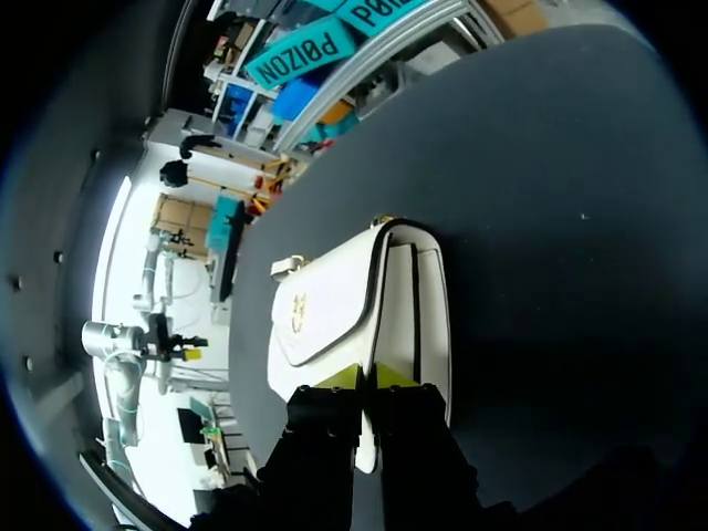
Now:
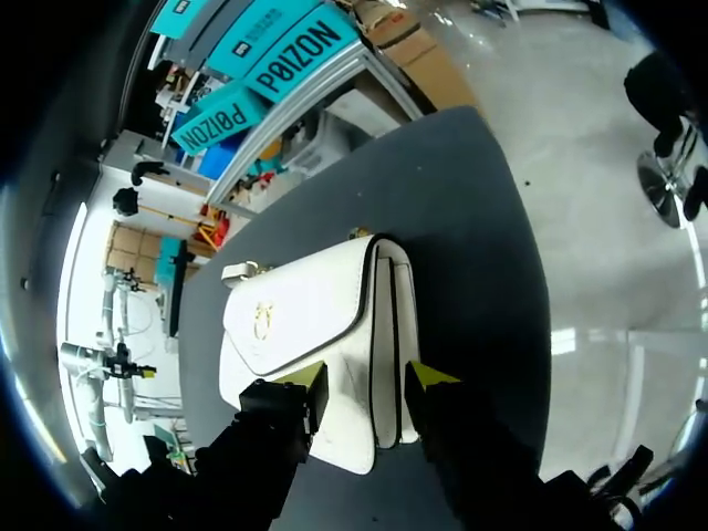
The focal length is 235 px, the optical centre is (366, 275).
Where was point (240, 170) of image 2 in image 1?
[323, 109]
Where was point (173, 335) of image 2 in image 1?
[222, 301]
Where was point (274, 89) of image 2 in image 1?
[371, 22]
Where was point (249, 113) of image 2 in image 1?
[342, 43]
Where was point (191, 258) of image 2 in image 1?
[250, 219]
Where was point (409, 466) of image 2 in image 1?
out of view
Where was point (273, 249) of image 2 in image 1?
[466, 97]
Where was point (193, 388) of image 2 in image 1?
[251, 348]
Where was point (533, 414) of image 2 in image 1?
on the gripper
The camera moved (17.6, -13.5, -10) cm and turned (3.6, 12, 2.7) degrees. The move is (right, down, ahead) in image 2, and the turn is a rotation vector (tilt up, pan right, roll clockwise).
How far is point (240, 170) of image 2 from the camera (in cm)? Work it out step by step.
In image 1: (323, 109)
Lens distortion: too large to triangulate
Depth by eye: about 78.6 cm
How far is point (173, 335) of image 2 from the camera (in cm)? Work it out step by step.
In image 1: (222, 301)
Lens distortion: too large to triangulate
Depth by eye: about 118.0 cm
